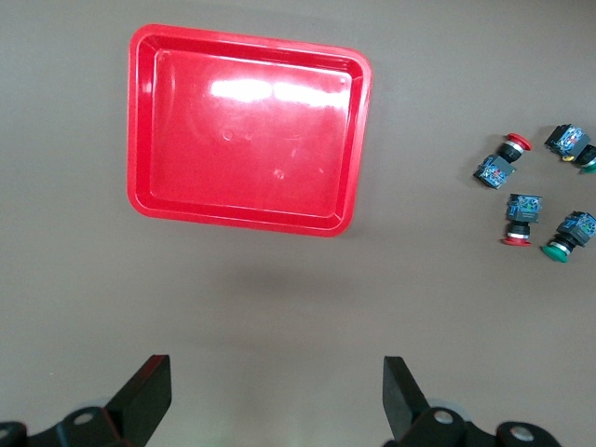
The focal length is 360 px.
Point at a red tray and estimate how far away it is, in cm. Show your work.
Position in the image: (247, 125)
Opposite edges: (128, 117), (361, 145)
Span in the image = sqrt((361 - 128)^2 + (145 - 117)^2) = 235 px
Actual span ≈ 33.0 cm
Distance = focal length * actual span / span in the image = 360 * 33.0 / 235 = 50.6 cm
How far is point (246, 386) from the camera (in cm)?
62.6
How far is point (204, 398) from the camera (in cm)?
63.1
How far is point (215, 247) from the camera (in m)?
0.571
